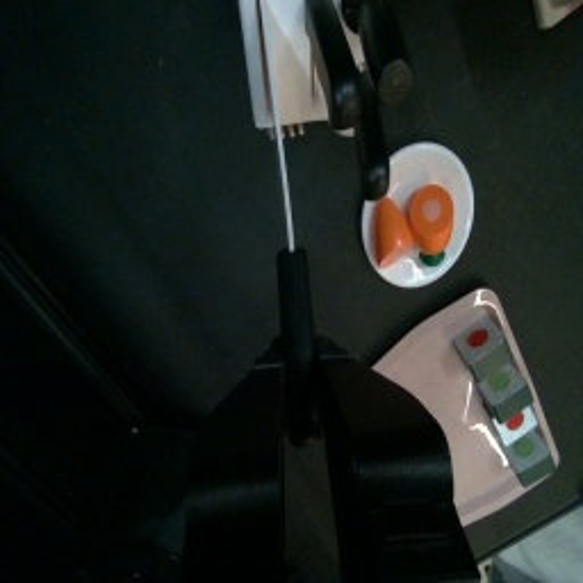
**Question:** Find a long pink tray. Give the pixel, then the depth in centimeters.
**Answer:** (433, 376), 36.7cm

**Question:** How far back from the lens is the spot at pixel (556, 285) in centimeters?
**Answer:** 33.4cm or so.

**Question:** Where in the image can you see the white plate?
**Answer:** (445, 162)

